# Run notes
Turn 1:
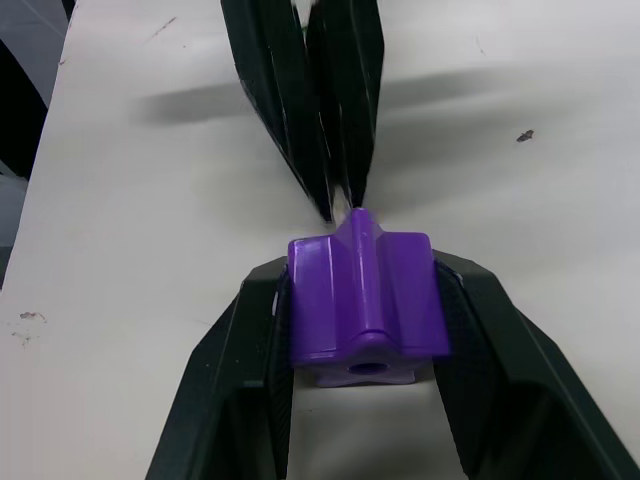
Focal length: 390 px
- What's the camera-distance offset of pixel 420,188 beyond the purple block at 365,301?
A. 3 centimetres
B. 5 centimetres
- B. 5 centimetres
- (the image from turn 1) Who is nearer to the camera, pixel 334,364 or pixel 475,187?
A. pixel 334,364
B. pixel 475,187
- A. pixel 334,364
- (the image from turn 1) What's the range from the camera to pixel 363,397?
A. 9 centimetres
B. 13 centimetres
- A. 9 centimetres
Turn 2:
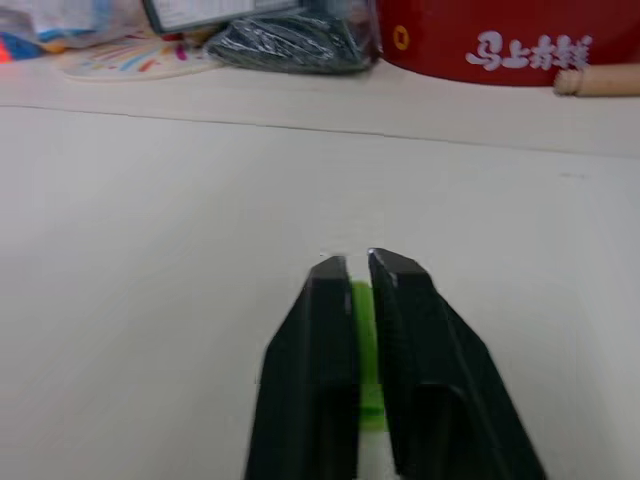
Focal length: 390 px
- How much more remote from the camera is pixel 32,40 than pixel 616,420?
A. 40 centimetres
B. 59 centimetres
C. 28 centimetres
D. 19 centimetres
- A. 40 centimetres
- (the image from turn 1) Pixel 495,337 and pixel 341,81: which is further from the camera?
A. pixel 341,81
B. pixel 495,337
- A. pixel 341,81
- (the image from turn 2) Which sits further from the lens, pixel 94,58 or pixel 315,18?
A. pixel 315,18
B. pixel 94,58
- B. pixel 94,58
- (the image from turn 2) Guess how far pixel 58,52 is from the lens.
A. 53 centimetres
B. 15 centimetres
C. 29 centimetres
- A. 53 centimetres
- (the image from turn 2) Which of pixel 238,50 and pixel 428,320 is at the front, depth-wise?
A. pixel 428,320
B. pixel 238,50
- A. pixel 428,320
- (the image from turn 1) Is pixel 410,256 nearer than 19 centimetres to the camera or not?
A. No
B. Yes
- B. Yes
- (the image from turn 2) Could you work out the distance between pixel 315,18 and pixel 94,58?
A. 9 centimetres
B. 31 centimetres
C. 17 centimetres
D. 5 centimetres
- B. 31 centimetres
